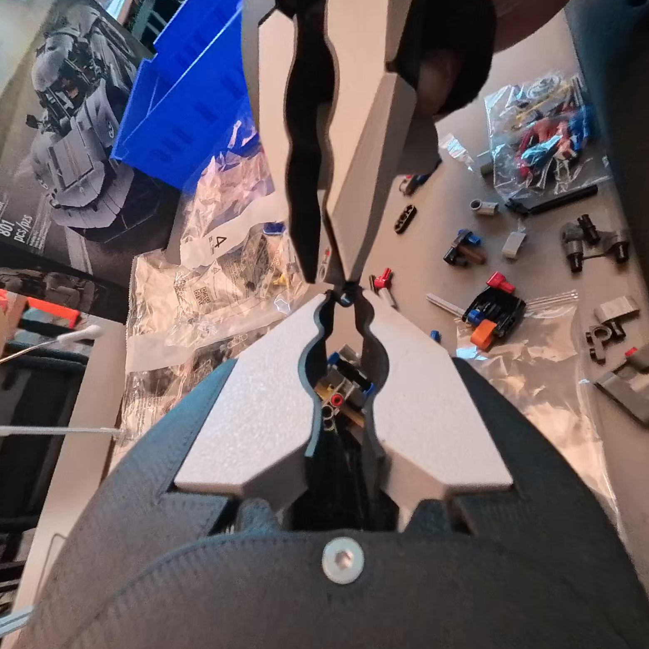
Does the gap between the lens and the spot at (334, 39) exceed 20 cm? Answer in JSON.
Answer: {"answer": false}
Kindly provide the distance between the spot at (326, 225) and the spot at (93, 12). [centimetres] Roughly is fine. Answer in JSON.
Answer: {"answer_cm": 62}
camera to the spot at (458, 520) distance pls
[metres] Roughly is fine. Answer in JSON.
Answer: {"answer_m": 0.06}
